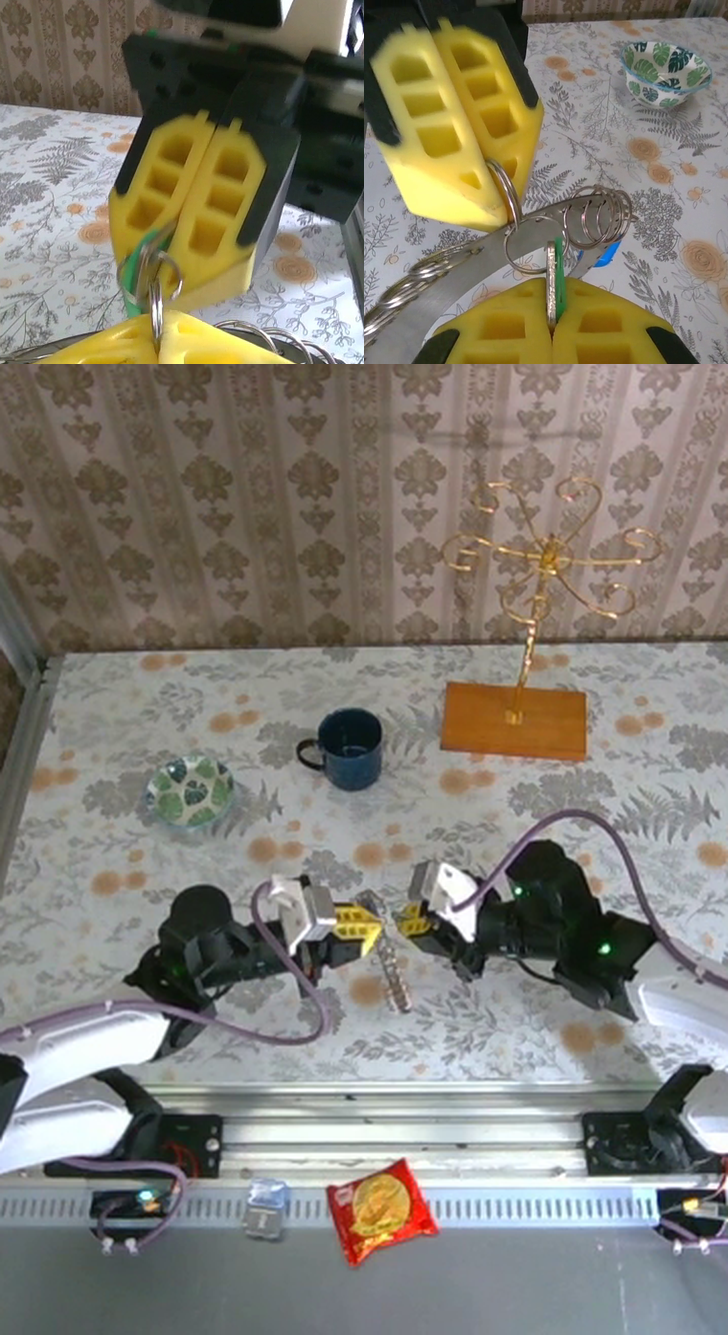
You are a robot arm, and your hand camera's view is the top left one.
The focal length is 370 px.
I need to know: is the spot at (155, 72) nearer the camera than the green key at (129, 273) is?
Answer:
no
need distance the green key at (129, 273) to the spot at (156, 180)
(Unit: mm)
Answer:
33
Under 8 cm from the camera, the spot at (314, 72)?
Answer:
no
